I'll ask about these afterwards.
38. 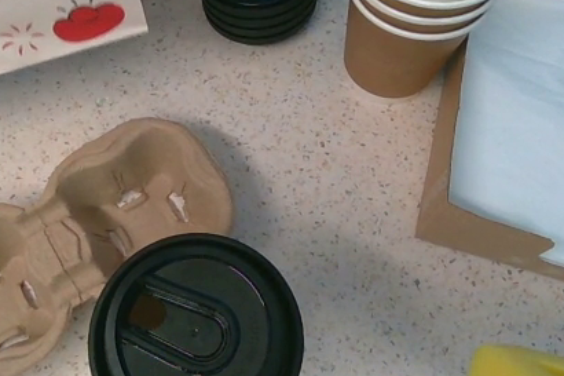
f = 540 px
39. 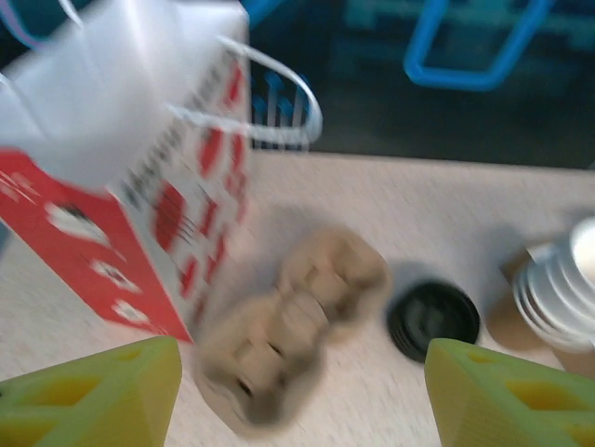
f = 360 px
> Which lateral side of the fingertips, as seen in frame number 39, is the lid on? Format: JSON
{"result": "right"}
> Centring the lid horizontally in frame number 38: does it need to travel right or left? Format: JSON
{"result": "right"}
